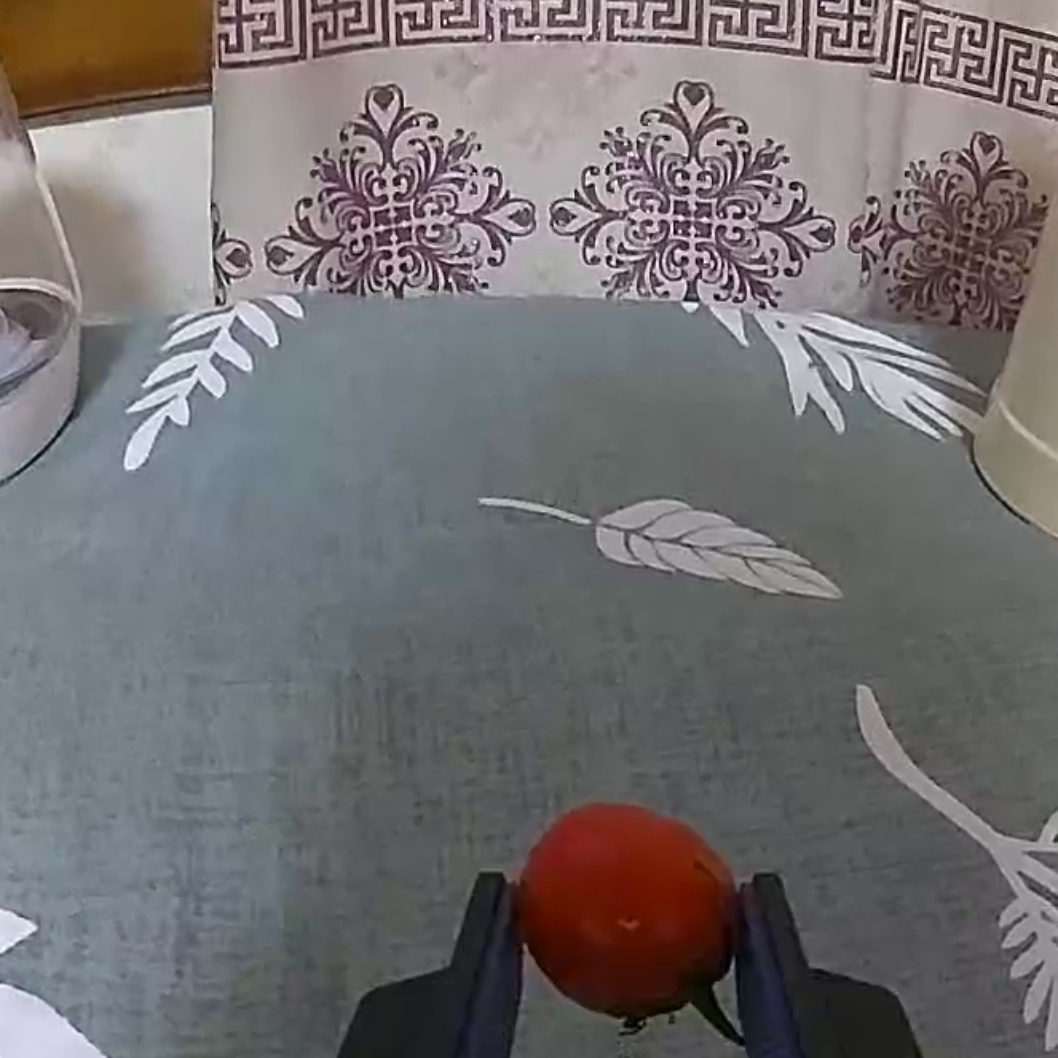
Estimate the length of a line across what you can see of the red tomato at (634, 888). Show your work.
Real size ≈ 2.5 cm
Endpoints: (595, 1009), (659, 816)
Apparent size = sqrt((659 - 595)^2 + (1009 - 816)^2) = 203 px
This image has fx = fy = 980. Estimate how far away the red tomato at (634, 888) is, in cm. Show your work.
Depth = focal length * real size / apparent size = 980 * 2.5 / 203 = 12.1 cm
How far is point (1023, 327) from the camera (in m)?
0.339
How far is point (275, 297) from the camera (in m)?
0.422
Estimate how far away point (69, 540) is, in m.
0.276
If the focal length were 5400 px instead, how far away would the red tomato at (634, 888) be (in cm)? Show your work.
Depth = focal length * real size / apparent size = 5400 * 2.5 / 203 = 66.5 cm
